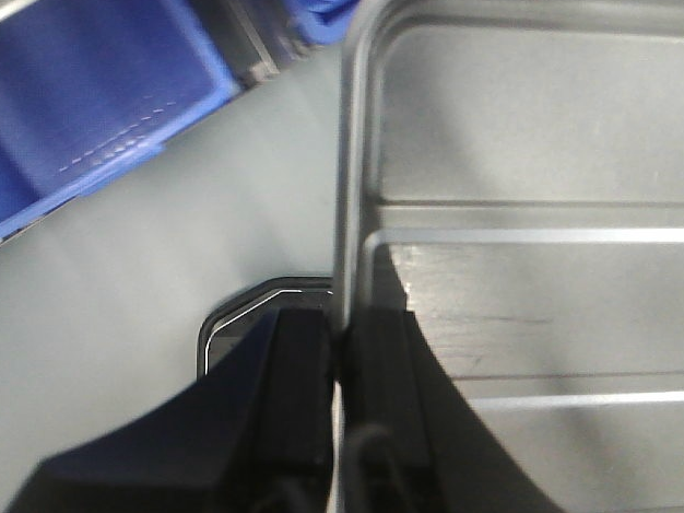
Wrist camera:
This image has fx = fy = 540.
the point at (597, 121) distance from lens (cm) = 13
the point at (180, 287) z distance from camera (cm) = 88
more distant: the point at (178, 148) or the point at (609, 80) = point at (178, 148)
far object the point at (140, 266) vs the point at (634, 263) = point at (140, 266)
